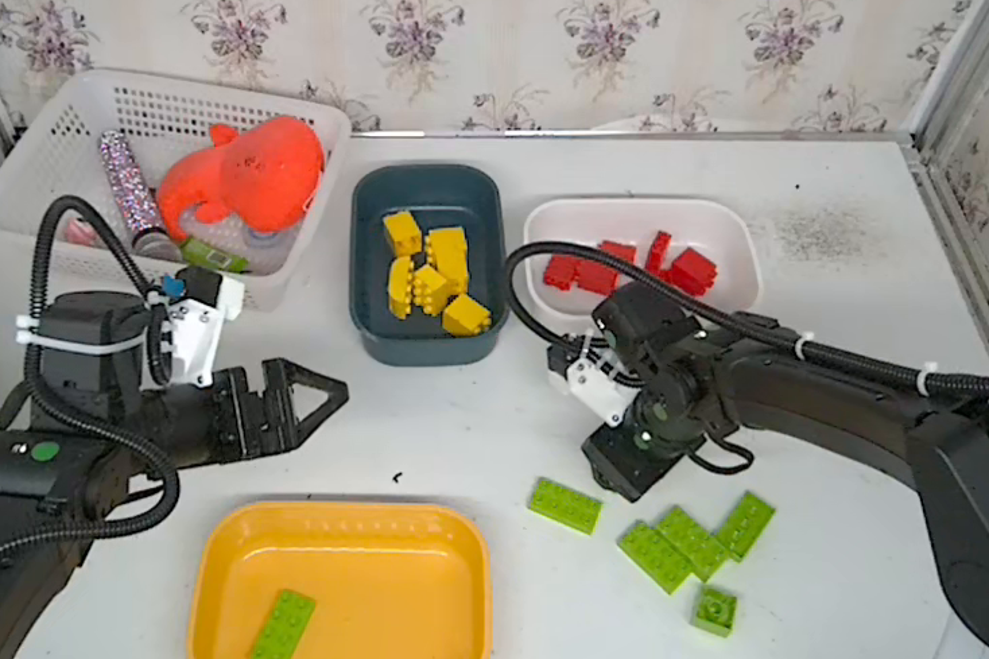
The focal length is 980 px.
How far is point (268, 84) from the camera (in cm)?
123.3
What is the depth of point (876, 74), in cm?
123.8
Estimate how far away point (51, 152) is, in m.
1.111
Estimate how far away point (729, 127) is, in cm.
129.1
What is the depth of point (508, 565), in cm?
89.7
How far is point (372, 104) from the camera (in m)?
1.249
